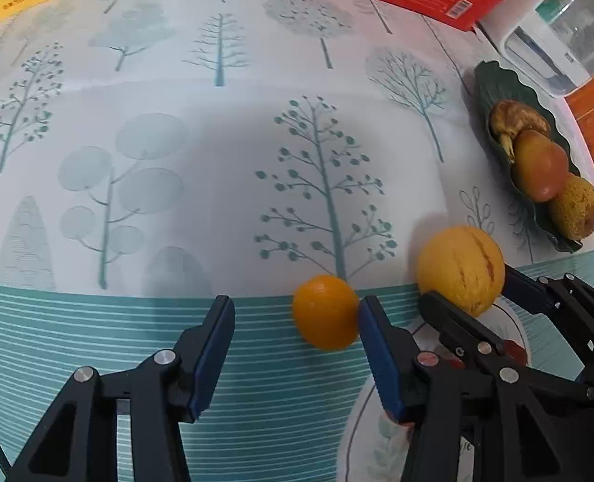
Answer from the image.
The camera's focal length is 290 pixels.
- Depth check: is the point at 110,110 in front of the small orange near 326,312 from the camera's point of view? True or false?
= False
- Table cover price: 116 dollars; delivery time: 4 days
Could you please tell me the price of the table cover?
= The table cover costs 116 dollars.
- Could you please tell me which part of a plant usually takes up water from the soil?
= The roots
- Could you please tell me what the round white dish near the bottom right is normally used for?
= Holding or serving food
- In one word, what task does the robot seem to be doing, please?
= Grasping
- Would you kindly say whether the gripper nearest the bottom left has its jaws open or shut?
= The gripper's jaws are open.
